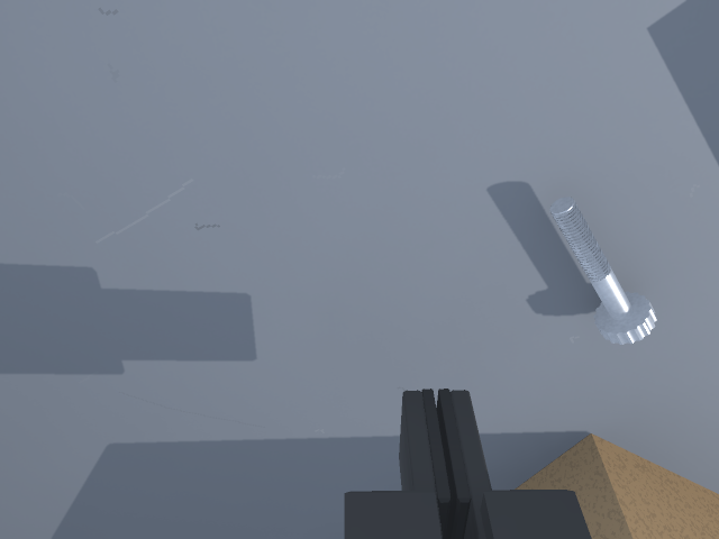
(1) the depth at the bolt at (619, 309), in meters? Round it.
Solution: Approx. 0.13 meters.
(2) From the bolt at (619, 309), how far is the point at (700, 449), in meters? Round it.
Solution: Approx. 0.07 meters.
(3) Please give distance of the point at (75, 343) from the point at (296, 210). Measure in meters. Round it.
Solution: Approx. 0.07 meters.
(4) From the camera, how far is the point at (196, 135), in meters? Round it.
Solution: Approx. 0.11 meters.
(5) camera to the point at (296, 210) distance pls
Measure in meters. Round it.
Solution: Approx. 0.12 meters.
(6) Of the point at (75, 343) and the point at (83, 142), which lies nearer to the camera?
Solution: The point at (83, 142).
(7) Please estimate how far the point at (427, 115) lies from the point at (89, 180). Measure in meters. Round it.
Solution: Approx. 0.07 meters.
